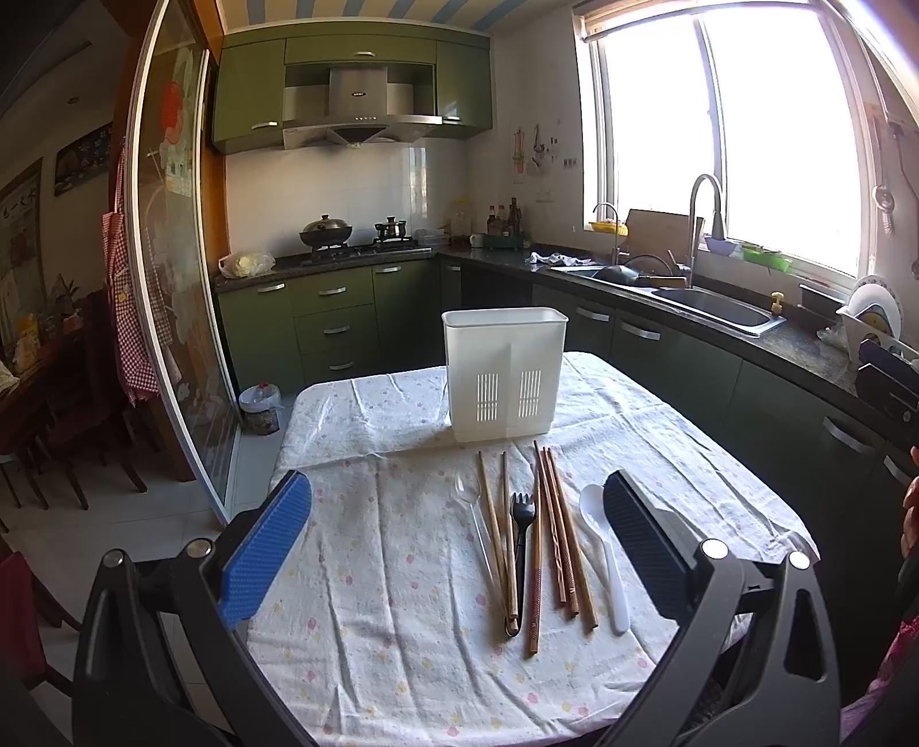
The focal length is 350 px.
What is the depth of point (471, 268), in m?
1.640
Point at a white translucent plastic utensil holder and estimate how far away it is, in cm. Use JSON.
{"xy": [502, 354], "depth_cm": 40.1}
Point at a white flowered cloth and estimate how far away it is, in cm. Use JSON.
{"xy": [378, 628], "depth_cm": 22.1}
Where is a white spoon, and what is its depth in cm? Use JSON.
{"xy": [591, 496], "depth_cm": 35.1}
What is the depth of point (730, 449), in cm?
62.9
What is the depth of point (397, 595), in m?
0.253
